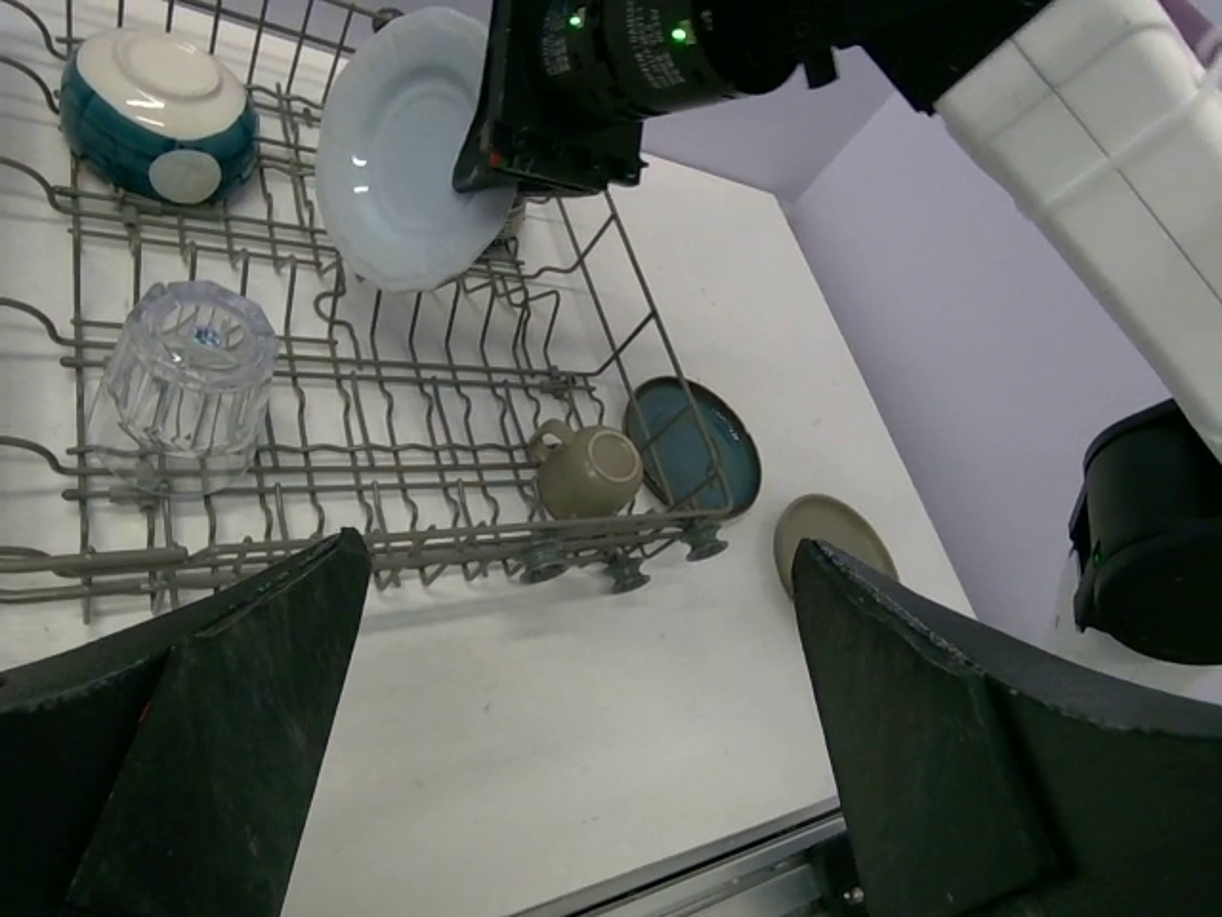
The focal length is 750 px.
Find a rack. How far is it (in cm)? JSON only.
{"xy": [409, 400], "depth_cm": 52.6}
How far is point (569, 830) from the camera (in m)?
0.438
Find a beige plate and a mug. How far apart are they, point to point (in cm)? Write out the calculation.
Beige plate: pixel (816, 516), depth ~ 68.7 cm
Mug: pixel (587, 478), depth ~ 50.2 cm
Difference in the image plane ~ 20.9 cm
Depth difference = 68.7 - 50.2 = 18.5 cm
Total distance = sqrt(difference in the image plane**2 + depth difference**2) = sqrt(20.9**2 + 18.5**2) = 27.9 cm
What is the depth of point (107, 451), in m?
0.382
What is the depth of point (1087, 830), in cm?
5.9
